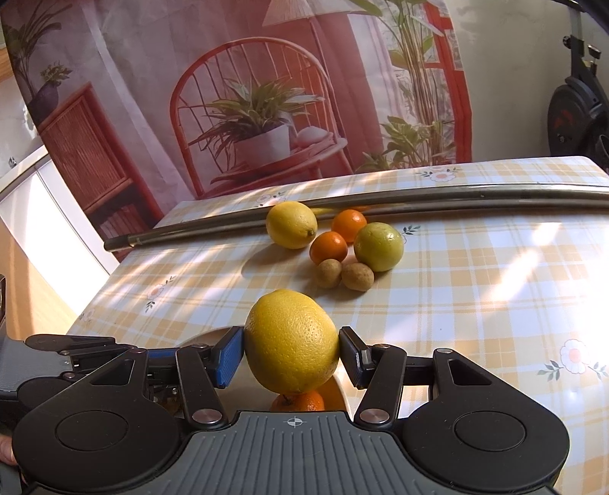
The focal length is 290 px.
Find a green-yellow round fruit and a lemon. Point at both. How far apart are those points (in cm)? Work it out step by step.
Green-yellow round fruit: pixel (379, 245), depth ≈ 24.4 cm
Lemon: pixel (290, 336), depth ≈ 12.2 cm
Offset across the image ≈ 9.3 cm
Depth offset = 24.4 − 12.2 = 12.2 cm
Total distance = √(offset across the image² + depth offset²) = √(9.3² + 12.2²) = 15.3 cm
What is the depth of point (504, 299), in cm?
18.8
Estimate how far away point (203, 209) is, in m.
0.564
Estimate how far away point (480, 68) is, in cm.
80.2
